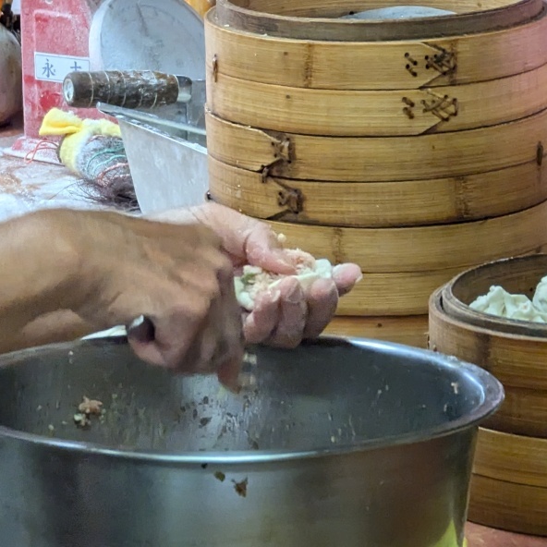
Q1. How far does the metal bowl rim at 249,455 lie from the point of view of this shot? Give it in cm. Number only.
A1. 116

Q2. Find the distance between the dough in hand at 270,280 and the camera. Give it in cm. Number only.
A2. 141

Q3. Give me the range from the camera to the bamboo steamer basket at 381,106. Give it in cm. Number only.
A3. 166

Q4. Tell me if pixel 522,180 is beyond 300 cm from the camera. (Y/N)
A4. N

